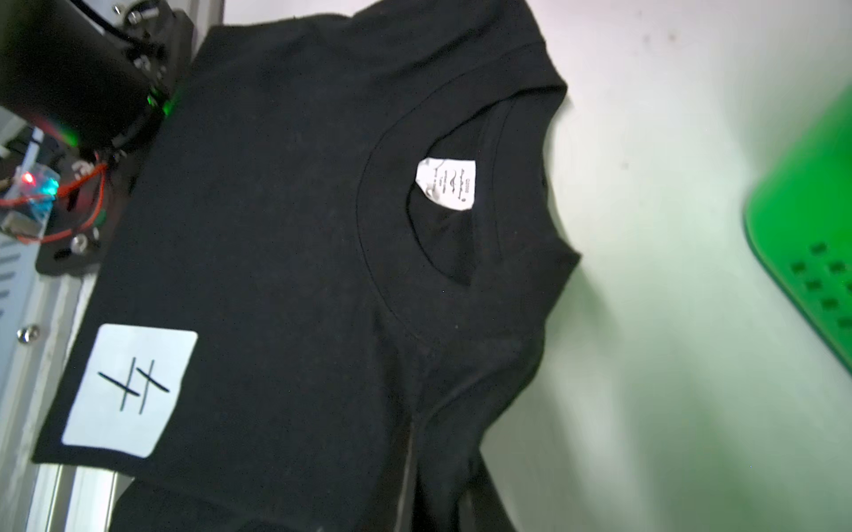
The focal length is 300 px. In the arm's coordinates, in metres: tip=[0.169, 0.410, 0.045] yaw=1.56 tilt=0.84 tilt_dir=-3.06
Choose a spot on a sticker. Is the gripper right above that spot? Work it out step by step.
Sticker: pixel (128, 392)
Spot straight below the gripper: (437, 425)
Offset right in the image ≈ -0.140 m
Offset up in the image ≈ 0.010 m
Image right, in the arm's axes = (cos(yaw), sin(yaw)) = (cos(1.56), sin(1.56)) = (0.011, 1.000)
Image up, in the arm's axes = (-sin(yaw), cos(yaw)) = (-1.000, 0.011)
Move = offset right · image right + offset up · image up = -0.140 · (0.011, 1.000) + 0.010 · (-1.000, 0.011) = (-0.012, -0.140) m
Target = tip + move = (0.169, 0.410) + (-0.012, -0.140) = (0.157, 0.270) m
Length of the move = √((-0.012)² + (-0.140)²) = 0.141 m
Lined up (within 0.02 m)? 0.141 ≥ 0.02, so no
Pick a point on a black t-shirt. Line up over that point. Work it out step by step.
Black t-shirt: pixel (365, 303)
Spot straight below the gripper: (437, 425)
Offset right in the image ≈ -0.034 m
Offset up in the image ≈ 0.047 m
Image right, in the arm's axes = (cos(yaw), sin(yaw)) = (cos(1.56), sin(1.56)) = (0.011, 1.000)
Image up, in the arm's axes = (-sin(yaw), cos(yaw)) = (-1.000, 0.011)
Move = offset right · image right + offset up · image up = -0.034 · (0.011, 1.000) + 0.047 · (-1.000, 0.011) = (-0.047, -0.033) m
Target = tip + move = (0.169, 0.410) + (-0.047, -0.033) = (0.122, 0.377) m
Length of the move = √((-0.047)² + (-0.033)²) = 0.057 m
Lined up already (within 0.02 m)? 0.057 ≥ 0.02, so no
